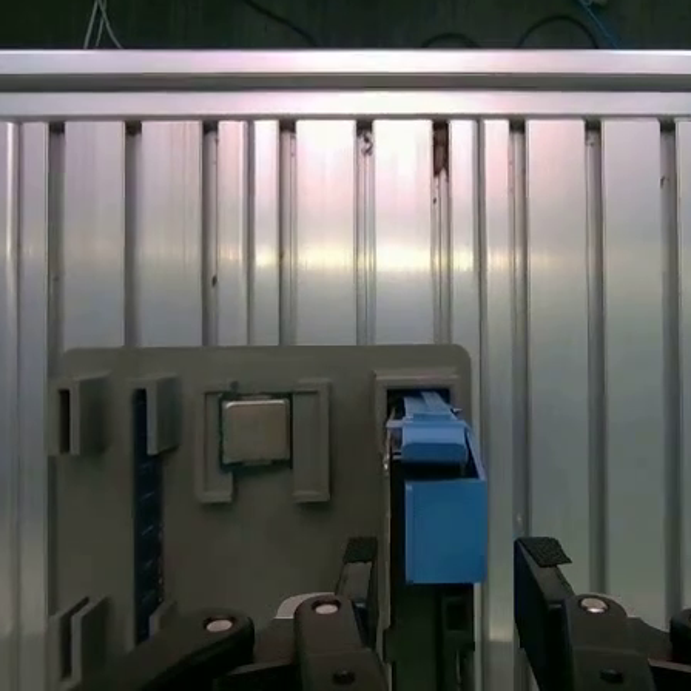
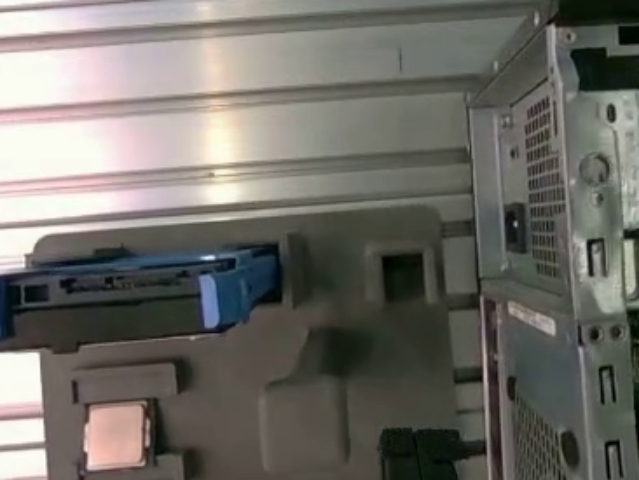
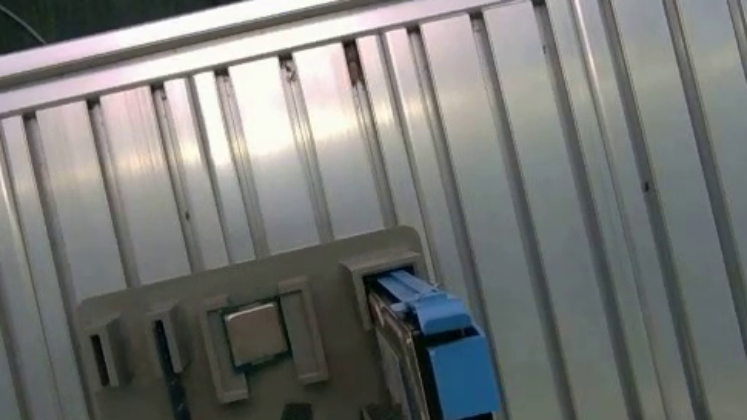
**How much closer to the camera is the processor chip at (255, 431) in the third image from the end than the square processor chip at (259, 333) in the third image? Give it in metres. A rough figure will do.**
0.05 meters

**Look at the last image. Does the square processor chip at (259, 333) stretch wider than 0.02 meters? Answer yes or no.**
yes

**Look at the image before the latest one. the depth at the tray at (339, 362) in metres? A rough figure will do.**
0.37 meters

